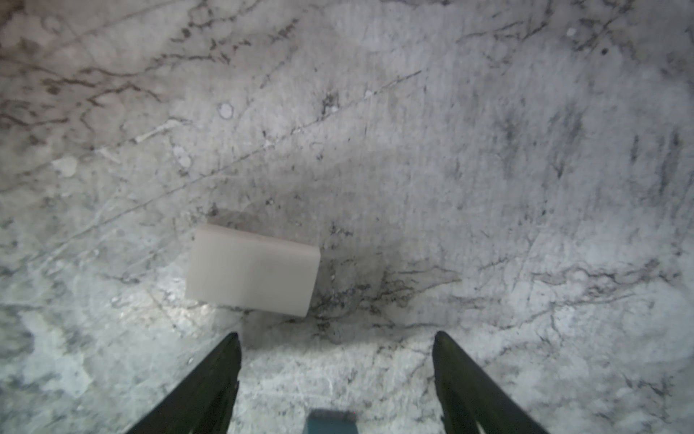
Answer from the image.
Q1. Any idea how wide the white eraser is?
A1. 0.03 m

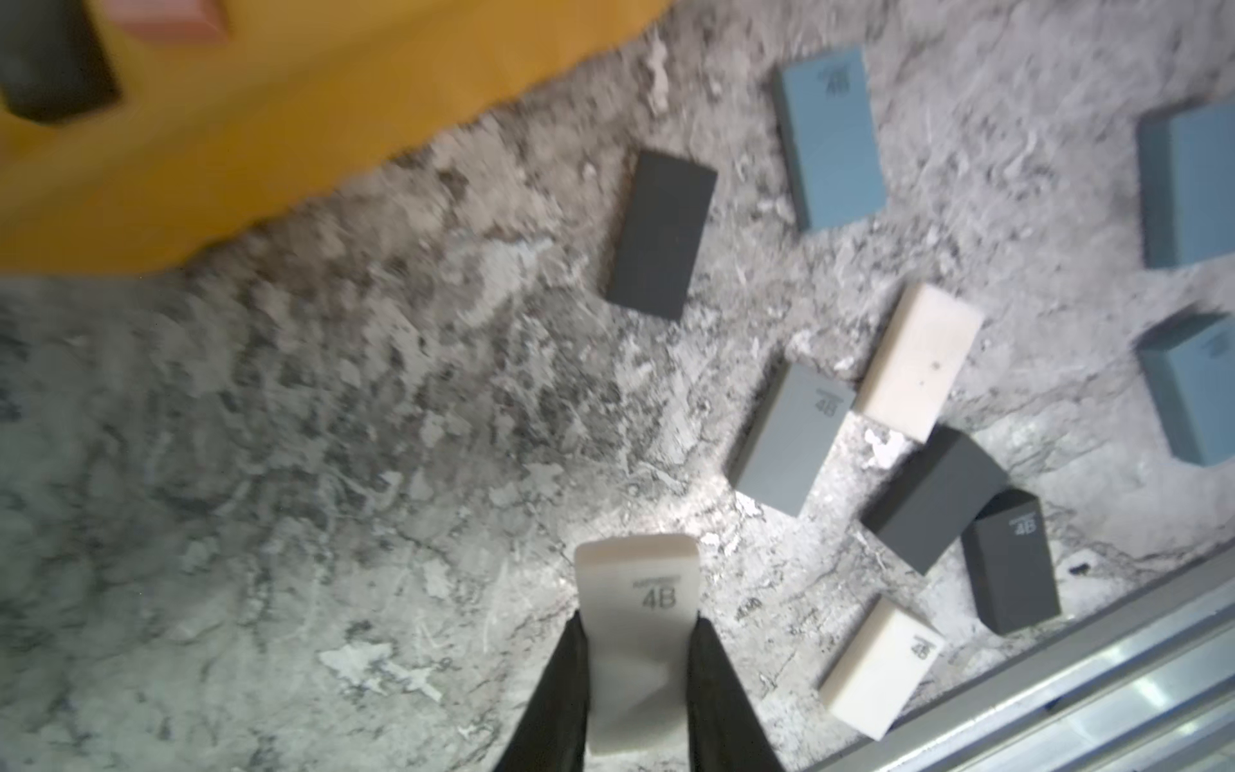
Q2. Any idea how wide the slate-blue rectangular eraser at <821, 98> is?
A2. 0.03 m

